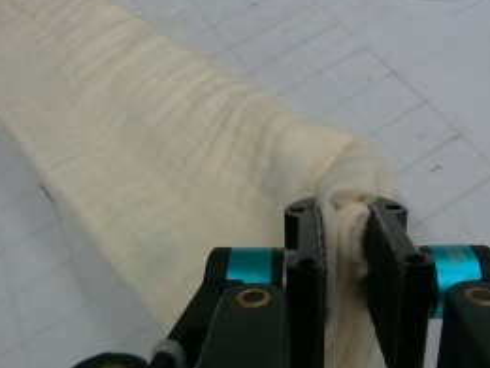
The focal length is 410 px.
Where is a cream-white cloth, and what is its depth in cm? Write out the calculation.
Position in the image: (170, 155)
Edges: (95, 241), (237, 80)
Size in the image = √((237 - 95)² + (241 - 80)²) = 215 px
Actual size ≈ 8.1 cm
Depth = focal length · actual size / size in the image = 410 · 8.1 / 215 = 15.4 cm
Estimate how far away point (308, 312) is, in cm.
7.5
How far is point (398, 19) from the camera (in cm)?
17.9
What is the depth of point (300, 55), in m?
0.18
